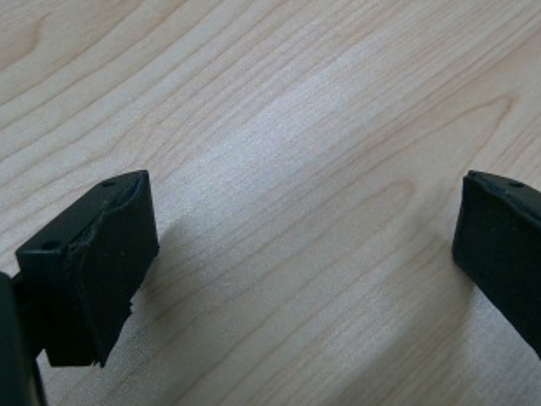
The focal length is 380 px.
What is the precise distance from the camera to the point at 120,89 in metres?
0.125

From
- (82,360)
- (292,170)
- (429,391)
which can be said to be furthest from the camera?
(292,170)

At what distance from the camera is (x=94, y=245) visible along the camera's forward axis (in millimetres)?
67

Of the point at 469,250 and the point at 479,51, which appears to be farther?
the point at 479,51

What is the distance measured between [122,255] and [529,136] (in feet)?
0.399

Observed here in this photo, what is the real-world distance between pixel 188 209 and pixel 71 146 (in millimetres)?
43

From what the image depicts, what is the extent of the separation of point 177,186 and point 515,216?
3.32 inches

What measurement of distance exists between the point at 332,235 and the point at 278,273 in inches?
0.72

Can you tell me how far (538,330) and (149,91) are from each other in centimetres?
12.1

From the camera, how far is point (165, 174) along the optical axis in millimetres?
112

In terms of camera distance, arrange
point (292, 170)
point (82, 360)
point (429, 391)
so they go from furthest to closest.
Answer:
1. point (292, 170)
2. point (429, 391)
3. point (82, 360)

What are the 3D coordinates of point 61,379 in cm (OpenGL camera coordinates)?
(-5.0, -4.2, -9.1)

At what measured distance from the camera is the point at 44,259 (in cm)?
6.0

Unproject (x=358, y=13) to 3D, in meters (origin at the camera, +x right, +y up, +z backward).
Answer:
(0.032, 0.070, -0.137)

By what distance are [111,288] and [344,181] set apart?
0.223ft

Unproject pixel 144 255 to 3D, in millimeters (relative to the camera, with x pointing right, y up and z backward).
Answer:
(-29, -12, -87)

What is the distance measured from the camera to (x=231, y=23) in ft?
0.444

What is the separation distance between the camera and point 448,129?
117 millimetres

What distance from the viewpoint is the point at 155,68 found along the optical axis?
0.419 feet

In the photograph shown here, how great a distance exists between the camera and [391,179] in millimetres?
110

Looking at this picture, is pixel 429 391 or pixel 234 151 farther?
pixel 234 151

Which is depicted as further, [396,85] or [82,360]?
[396,85]

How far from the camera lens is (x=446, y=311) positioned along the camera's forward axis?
0.095 meters
